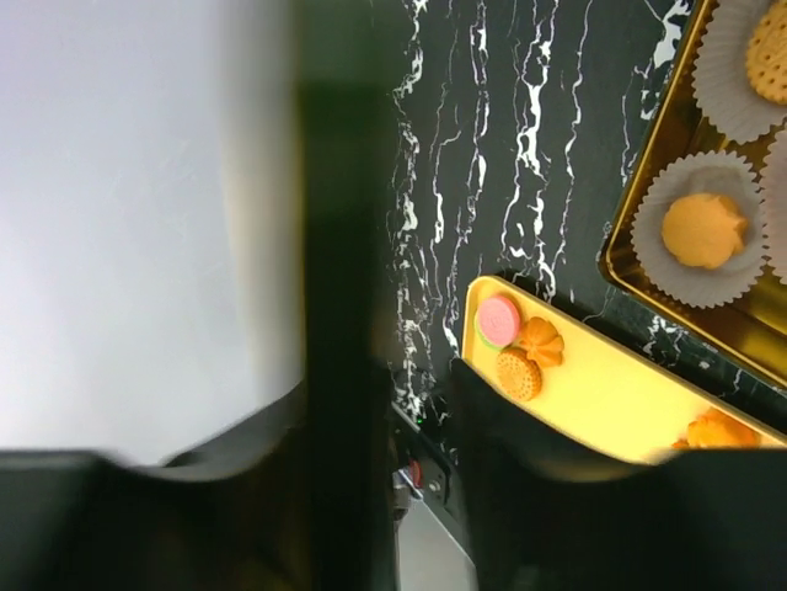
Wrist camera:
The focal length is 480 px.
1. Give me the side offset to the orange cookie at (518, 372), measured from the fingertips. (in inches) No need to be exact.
right: 4 in
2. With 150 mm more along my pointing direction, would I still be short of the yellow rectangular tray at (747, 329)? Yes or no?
no
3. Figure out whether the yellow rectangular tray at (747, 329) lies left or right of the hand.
right
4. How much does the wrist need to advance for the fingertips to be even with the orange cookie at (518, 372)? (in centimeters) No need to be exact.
roughly 14 cm
